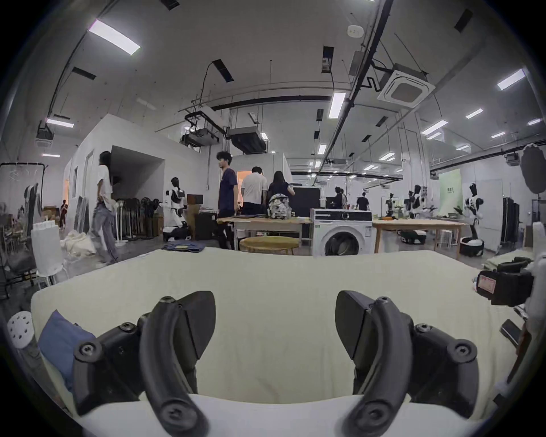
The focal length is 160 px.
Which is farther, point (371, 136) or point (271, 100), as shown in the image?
point (371, 136)

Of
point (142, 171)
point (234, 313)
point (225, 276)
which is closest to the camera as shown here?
point (234, 313)

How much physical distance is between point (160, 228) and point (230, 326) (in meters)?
4.959

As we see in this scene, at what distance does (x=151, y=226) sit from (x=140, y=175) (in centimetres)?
211.4

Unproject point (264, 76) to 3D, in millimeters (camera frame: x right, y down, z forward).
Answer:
(-283, -4653, 3920)

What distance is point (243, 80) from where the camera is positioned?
4.165 metres

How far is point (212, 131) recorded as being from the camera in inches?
219.19

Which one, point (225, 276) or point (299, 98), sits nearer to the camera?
point (225, 276)

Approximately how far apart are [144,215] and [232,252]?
173.24 inches

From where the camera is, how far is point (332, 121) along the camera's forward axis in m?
6.864

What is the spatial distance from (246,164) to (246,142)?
4.429 feet

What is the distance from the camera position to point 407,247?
10.420 ft

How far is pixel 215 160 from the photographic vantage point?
19.895ft

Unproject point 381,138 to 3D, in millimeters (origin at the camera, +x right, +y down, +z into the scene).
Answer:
(5109, -3811, 5927)

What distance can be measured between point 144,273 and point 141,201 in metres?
4.679

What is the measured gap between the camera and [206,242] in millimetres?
3646

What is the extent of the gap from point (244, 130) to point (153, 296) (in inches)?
224.45

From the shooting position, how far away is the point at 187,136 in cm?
495.7

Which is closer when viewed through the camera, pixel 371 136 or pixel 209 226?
pixel 209 226

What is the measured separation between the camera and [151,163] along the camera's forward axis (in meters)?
4.207

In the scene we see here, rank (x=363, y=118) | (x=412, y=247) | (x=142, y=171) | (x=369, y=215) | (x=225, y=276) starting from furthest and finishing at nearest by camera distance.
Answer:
(x=363, y=118), (x=142, y=171), (x=412, y=247), (x=369, y=215), (x=225, y=276)

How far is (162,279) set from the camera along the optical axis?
52.9 cm

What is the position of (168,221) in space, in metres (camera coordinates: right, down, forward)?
(-3.265, 0.067, 4.376)
